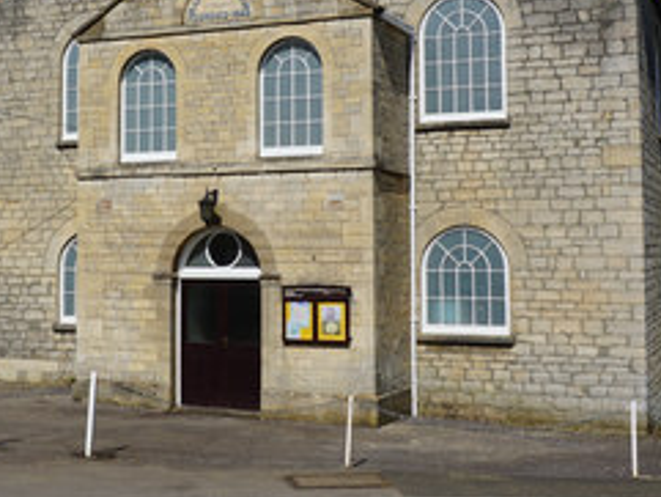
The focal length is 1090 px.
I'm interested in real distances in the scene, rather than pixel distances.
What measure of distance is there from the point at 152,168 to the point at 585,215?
7.34 meters

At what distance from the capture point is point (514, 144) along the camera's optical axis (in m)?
18.7

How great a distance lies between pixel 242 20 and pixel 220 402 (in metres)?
6.60

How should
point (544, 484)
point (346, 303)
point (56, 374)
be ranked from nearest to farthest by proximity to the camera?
point (544, 484) → point (346, 303) → point (56, 374)

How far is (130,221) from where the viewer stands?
1911 centimetres

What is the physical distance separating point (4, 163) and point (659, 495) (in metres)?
14.4

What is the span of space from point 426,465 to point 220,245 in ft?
19.2

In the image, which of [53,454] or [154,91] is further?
[154,91]

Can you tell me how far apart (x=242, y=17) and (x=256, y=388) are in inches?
251

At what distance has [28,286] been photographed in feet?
71.8

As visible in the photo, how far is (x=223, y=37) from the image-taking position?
1857 cm

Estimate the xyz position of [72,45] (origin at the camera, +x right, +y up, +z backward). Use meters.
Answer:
(-5.28, 4.15, -21.59)

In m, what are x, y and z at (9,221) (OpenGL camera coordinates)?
(-6.65, 0.56, -22.00)

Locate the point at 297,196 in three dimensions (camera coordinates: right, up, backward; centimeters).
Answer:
(-57, 88, -1816)

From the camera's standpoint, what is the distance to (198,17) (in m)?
18.9

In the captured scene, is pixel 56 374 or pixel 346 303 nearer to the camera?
pixel 346 303

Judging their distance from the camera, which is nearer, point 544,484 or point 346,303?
point 544,484

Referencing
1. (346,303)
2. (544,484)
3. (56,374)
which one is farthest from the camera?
(56,374)

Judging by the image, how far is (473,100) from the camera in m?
19.1

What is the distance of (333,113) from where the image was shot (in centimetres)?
1793

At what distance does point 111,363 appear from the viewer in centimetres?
1919

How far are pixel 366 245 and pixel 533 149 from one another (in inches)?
132

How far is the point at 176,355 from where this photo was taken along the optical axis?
751 inches
